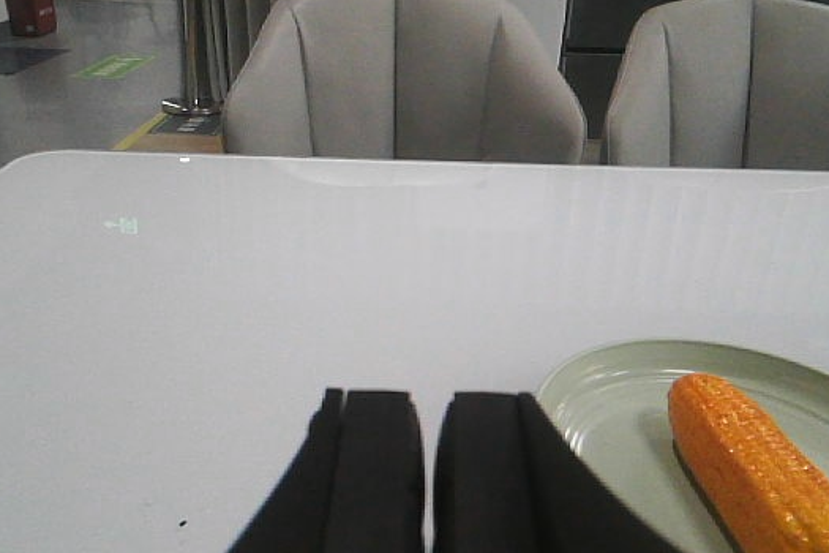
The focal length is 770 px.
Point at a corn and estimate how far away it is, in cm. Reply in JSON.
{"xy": [799, 533], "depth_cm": 29.9}
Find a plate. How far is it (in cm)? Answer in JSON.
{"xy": [603, 398], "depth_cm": 42.9}
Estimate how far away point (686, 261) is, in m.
0.64
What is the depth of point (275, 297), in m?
0.55
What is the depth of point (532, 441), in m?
0.10
